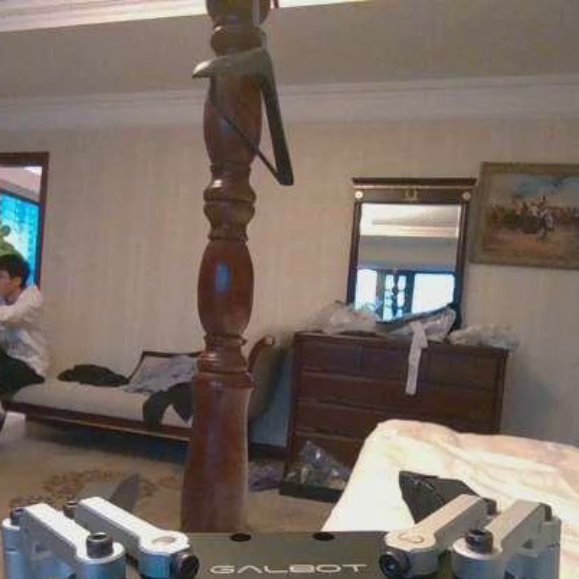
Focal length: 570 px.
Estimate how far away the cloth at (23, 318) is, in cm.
364.1
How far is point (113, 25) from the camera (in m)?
3.187
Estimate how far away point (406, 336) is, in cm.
324.1
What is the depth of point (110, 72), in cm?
384.3
